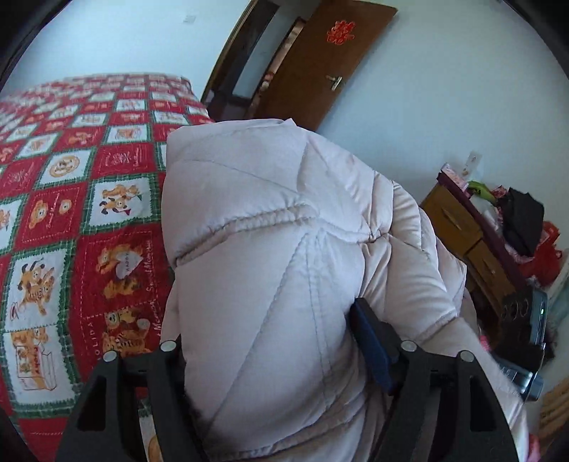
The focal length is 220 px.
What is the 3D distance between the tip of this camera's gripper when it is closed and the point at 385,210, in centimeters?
9.1

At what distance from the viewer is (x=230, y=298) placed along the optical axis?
0.263ft

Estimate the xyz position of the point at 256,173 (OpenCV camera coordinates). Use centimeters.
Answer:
(-1.6, -3.7, 10.7)

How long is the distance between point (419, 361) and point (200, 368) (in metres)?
0.081

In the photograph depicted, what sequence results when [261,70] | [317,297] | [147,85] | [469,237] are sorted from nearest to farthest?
[317,297] < [147,85] < [469,237] < [261,70]

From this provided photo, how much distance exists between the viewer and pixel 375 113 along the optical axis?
147.4 centimetres

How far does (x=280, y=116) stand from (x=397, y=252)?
8.110ft

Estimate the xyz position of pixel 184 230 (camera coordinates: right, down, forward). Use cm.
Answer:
(-4.7, -0.7, 9.3)

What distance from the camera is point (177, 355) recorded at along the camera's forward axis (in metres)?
0.071

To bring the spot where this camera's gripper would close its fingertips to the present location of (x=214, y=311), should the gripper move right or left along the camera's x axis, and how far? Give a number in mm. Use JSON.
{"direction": "left", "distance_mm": 27}

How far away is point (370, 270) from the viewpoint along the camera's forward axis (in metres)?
0.116

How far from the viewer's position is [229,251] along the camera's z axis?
0.289ft

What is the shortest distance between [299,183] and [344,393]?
0.109m

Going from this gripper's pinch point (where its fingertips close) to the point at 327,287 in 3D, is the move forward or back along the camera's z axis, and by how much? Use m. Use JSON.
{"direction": "back", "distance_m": 0.032}

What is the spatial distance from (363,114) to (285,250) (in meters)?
1.951

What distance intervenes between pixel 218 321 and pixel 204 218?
4.5cm

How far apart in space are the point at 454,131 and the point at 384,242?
5.389 ft

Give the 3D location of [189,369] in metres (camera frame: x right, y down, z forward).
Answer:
(-0.037, 0.047, 0.068)

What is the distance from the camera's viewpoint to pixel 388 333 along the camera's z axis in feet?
0.265

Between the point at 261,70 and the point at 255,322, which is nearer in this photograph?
the point at 255,322

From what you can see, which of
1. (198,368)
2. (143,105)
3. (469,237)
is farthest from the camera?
(469,237)

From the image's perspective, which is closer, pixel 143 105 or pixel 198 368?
pixel 198 368

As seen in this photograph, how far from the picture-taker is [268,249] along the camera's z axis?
0.300 feet

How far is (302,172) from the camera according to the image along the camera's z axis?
120mm

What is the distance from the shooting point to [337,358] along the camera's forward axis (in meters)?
0.088

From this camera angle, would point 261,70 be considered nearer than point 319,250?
No

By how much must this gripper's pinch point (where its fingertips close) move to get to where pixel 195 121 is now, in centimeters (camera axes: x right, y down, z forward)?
(-18.8, -28.7, 23.6)
